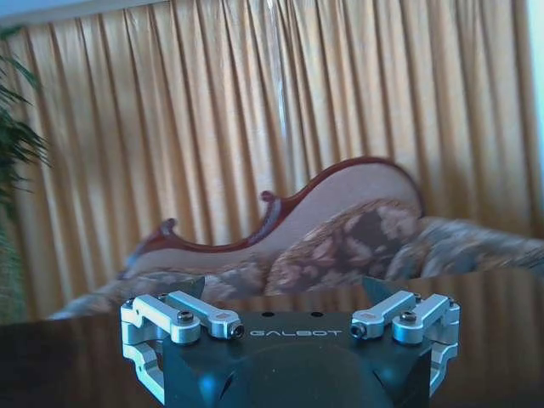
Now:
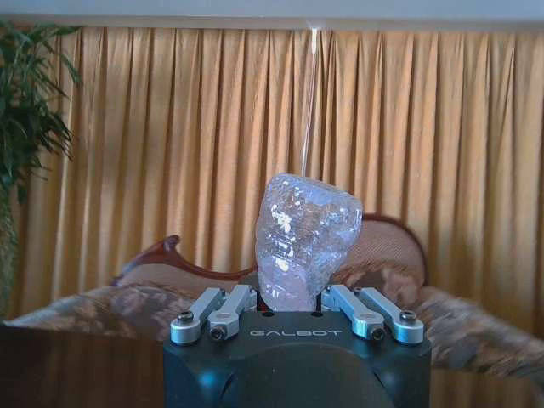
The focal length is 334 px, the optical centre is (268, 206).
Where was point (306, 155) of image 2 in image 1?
[284, 114]
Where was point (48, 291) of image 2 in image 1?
[60, 296]
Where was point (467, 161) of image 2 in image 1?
[444, 87]
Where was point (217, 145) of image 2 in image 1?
[193, 122]
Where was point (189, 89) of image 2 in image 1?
[152, 71]
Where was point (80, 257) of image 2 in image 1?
[84, 260]
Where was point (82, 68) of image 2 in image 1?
[37, 70]
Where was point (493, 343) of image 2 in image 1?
[491, 252]
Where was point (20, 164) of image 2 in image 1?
[1, 181]
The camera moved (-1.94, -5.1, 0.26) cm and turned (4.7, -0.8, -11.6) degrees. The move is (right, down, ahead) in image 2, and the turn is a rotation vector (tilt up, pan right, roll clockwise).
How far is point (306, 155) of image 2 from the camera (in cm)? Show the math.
Same point in image 1: (284, 114)
Lens distortion: small
Without the rotation = (284, 114) rotated by (-4.7, 0.8, 11.6) degrees = (303, 148)
Parallax in y = 148 − 155 = -7 px, too small to triangulate
Estimated depth ≈ 232.3 cm
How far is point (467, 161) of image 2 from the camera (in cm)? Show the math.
Same point in image 1: (444, 87)
Lens distortion: small
Without the rotation = (444, 87) rotated by (-4.7, 0.8, 11.6) degrees = (464, 153)
Parallax in y = 153 − 161 = -8 px, too small to triangulate
Estimated depth ≈ 228.5 cm
